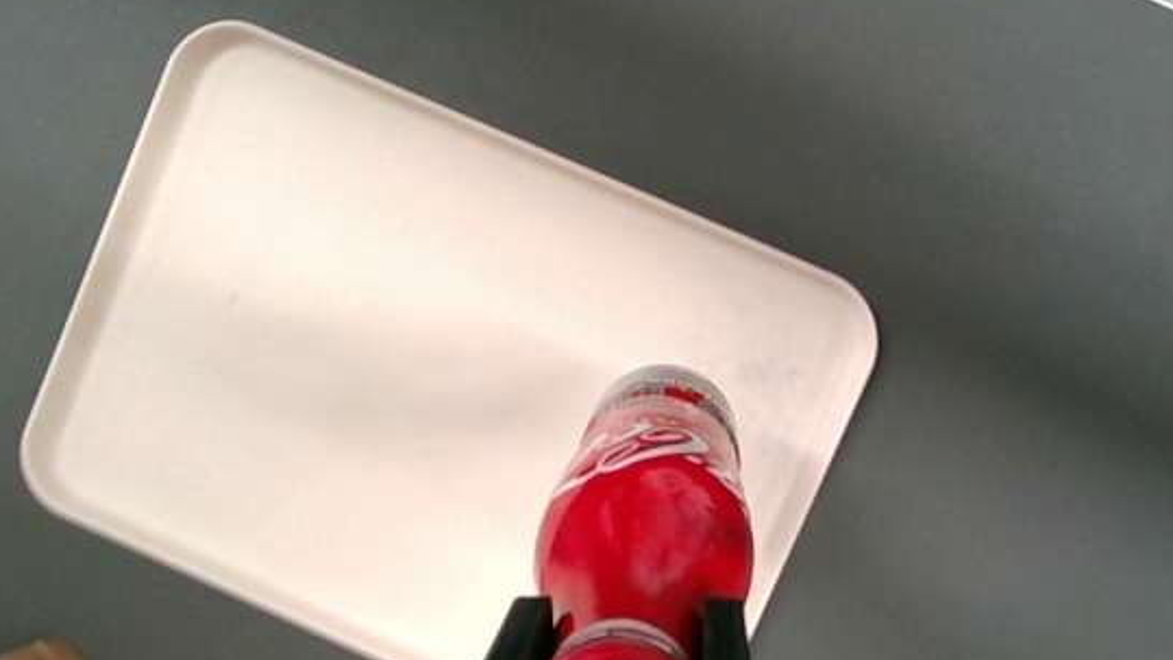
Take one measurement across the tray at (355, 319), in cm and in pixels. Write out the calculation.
Actual span: about 27.1 cm
Edge pixels: (338, 641), (546, 152)
Span in the image = sqrt((546 - 338)^2 + (641 - 152)^2) = 531 px
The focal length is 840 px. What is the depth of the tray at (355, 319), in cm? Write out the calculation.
Distance from the camera = focal length * actual span / span in the image = 840 * 27.1 / 531 = 42.9 cm
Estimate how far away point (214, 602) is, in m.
0.431
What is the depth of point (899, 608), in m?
0.421
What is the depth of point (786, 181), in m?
0.416
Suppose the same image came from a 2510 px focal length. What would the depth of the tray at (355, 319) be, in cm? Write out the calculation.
Distance from the camera = focal length * actual span / span in the image = 2510 * 27.1 / 531 = 128.1 cm
